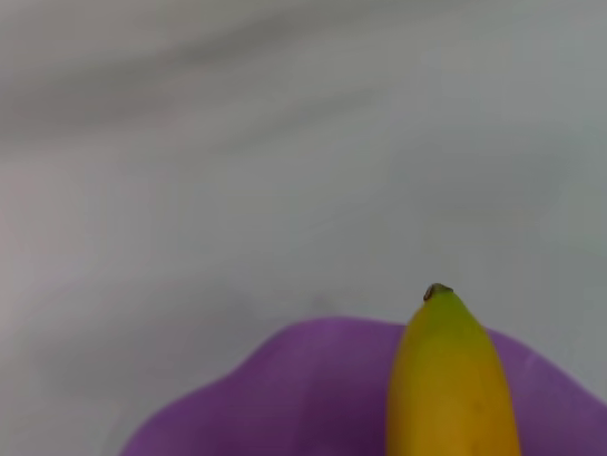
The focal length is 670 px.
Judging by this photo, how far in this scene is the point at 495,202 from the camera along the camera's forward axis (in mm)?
367

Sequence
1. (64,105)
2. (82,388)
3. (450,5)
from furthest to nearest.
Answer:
(450,5) → (64,105) → (82,388)

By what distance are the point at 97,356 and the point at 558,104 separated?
0.301 metres

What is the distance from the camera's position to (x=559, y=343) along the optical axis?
0.318 m

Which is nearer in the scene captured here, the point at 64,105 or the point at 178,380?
the point at 178,380

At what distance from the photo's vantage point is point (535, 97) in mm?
415

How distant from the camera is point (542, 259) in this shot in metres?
0.346

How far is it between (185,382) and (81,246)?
0.092 metres

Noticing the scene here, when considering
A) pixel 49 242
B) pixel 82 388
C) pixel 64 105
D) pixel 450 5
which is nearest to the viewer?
pixel 82 388

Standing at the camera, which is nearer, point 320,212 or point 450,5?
point 320,212

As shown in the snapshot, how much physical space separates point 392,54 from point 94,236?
0.720 feet

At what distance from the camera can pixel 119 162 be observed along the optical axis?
37.1 cm

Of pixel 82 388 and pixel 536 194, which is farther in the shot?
pixel 536 194

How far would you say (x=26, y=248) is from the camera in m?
0.336

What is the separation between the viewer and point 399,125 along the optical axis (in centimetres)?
39.8

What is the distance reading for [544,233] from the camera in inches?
14.01

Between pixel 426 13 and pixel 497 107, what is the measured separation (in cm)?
9.3

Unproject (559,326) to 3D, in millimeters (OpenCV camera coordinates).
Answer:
(122, 47, 323)

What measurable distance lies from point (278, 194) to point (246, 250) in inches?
1.56

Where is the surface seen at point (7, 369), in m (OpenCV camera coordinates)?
(-0.131, 0.062, 0.300)

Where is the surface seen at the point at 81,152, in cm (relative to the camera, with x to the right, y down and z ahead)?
(-12.2, -4.2, 37.4)

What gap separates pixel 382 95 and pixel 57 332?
229 mm

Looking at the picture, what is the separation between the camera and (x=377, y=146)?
387 mm
